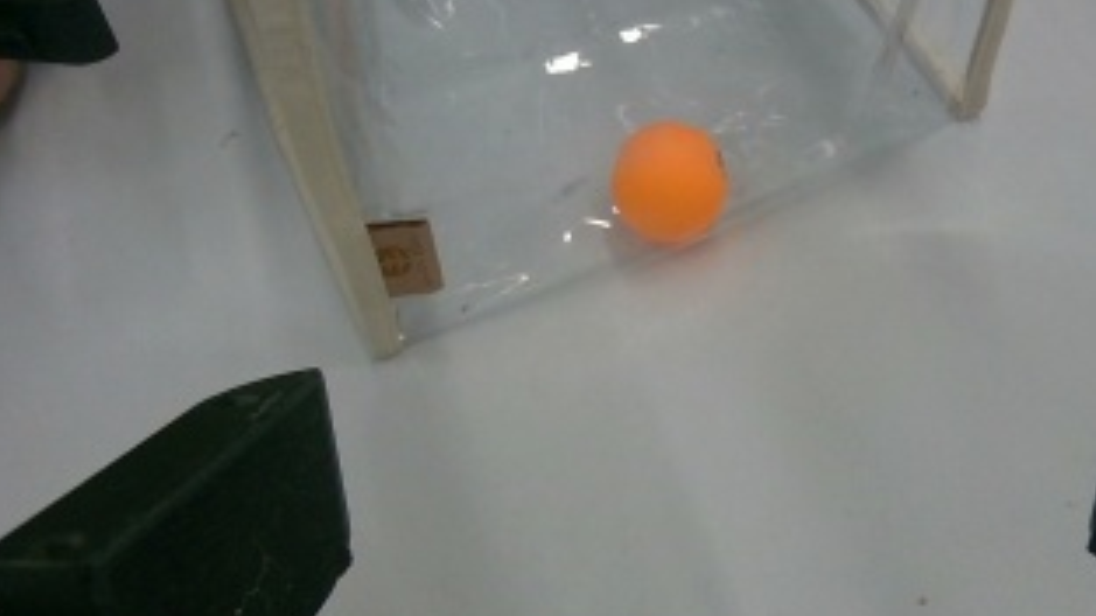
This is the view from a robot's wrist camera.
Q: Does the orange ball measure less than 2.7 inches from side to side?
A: Yes
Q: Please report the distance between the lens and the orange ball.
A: The depth is 10 inches.
